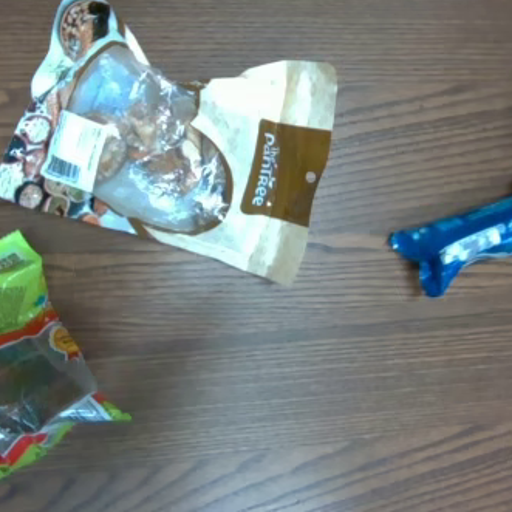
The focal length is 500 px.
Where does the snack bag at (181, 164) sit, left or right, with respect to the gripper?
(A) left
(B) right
(A) left
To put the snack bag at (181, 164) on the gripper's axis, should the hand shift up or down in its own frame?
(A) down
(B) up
(A) down
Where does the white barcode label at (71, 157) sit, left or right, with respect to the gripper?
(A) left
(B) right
(A) left
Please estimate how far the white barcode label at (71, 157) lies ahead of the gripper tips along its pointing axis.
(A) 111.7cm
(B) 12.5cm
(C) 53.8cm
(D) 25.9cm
(D) 25.9cm
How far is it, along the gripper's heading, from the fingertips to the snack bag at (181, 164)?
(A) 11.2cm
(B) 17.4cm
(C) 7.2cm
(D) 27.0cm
(D) 27.0cm
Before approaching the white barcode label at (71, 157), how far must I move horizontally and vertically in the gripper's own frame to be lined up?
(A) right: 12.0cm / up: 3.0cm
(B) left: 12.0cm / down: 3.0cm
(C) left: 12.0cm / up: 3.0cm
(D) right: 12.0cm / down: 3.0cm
(B) left: 12.0cm / down: 3.0cm
